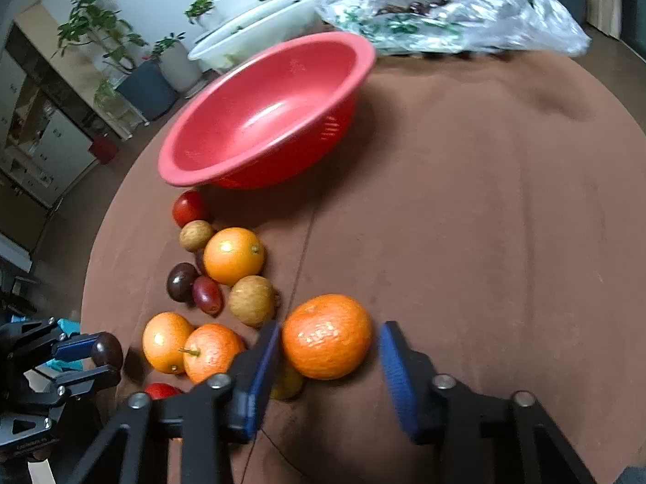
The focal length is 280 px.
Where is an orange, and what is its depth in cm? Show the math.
Pixel: (327, 333)
Edges: (327, 294), (327, 379)
Apparent size = 379 - 294 = 85 px
True size ≈ 3.6 cm
Depth = focal length * true size / apparent size = 280 * 3.6 / 85 = 11.9 cm
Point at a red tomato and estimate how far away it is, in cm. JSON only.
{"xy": [190, 207], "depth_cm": 19.9}
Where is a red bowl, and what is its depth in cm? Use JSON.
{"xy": [261, 124], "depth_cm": 25.2}
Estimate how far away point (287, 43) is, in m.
0.220
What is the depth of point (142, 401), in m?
0.062
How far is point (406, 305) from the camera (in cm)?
13.2
